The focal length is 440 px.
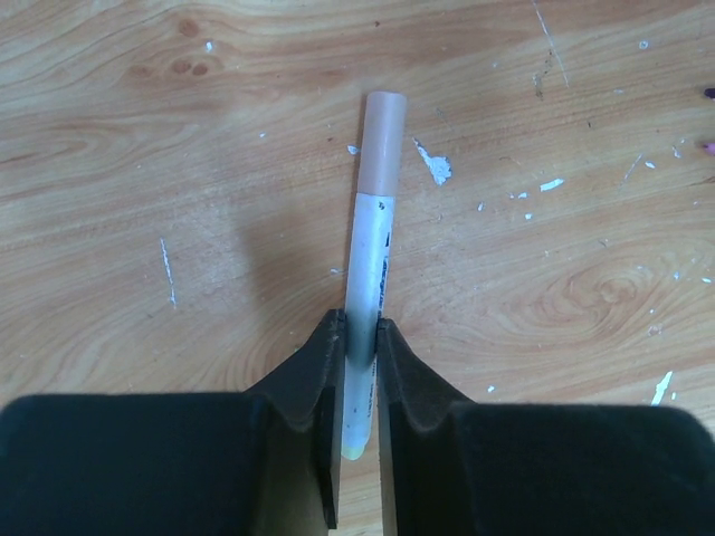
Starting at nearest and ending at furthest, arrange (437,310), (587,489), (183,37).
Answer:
(587,489) → (183,37) → (437,310)

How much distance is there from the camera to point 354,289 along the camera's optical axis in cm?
14.3

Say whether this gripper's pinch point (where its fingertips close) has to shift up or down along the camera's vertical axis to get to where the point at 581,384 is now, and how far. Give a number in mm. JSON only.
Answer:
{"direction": "down", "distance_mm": 26}

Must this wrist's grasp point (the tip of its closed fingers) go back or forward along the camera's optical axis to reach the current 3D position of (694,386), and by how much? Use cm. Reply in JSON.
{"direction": "forward", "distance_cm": 3.2}

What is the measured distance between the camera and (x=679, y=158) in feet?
0.511

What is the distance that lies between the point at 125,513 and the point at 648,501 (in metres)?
0.036

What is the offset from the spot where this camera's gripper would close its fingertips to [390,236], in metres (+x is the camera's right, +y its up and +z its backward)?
(0.009, 0.030, 0.006)

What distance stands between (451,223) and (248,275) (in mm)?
71

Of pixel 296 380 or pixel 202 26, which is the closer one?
pixel 296 380

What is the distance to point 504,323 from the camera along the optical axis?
6.35 inches

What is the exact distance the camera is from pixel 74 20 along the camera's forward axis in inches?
4.73

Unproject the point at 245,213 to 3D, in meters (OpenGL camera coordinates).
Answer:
(-0.038, 0.019, -0.139)

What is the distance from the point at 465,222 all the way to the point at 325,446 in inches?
3.78

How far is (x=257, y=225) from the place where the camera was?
0.140 metres

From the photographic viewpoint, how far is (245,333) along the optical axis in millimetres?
148

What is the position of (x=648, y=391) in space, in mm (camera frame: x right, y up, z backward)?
(117, -49, -178)

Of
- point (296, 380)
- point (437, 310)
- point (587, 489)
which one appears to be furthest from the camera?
point (437, 310)

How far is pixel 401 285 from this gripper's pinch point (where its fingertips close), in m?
0.020

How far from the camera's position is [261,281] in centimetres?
14.5

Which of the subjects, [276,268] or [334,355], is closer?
[334,355]

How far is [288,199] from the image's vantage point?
0.459 feet

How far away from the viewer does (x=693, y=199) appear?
16.0 cm

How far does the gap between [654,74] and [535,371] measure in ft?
0.370

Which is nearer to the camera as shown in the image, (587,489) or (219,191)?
(587,489)

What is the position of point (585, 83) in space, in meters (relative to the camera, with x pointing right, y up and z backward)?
(0.074, 0.063, -0.145)

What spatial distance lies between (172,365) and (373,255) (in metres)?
0.078

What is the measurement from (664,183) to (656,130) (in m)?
0.020
